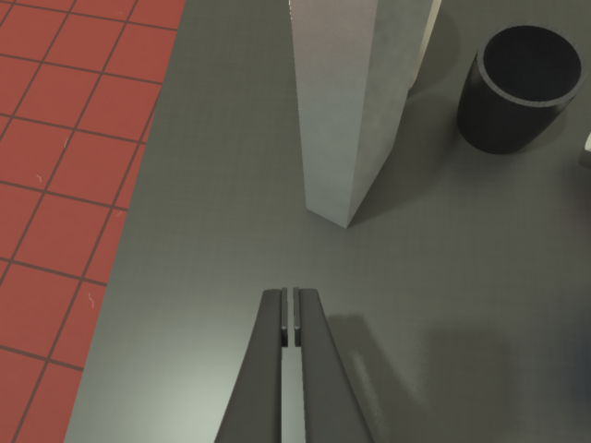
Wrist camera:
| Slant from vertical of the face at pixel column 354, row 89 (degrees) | 0 degrees |
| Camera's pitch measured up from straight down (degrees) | 21 degrees |
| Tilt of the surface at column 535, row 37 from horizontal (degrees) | 90 degrees |
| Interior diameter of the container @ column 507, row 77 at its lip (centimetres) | 4.6 cm |
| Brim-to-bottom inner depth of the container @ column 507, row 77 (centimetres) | 4.6 cm |
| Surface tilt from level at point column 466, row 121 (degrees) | 84 degrees |
